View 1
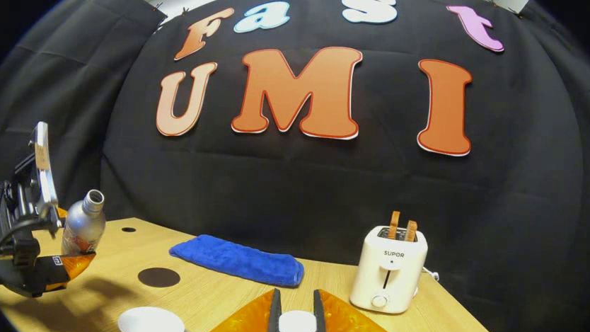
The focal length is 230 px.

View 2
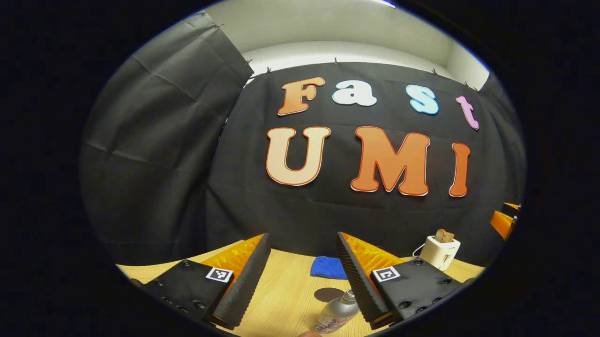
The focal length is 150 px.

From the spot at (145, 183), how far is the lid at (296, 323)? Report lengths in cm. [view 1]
Approximately 89.8 cm

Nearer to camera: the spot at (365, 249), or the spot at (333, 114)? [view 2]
The spot at (365, 249)

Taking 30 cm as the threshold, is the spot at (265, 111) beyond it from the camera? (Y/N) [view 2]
Y

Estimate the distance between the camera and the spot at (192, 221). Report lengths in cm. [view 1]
Approximately 69.7 cm

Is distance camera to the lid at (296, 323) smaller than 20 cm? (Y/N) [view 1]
Y

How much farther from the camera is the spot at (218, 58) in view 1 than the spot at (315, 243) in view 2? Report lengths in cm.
13.7 cm

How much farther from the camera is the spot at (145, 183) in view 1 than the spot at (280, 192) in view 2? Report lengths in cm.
13.0 cm

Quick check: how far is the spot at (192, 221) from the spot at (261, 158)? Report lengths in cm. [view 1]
Approximately 35.6 cm

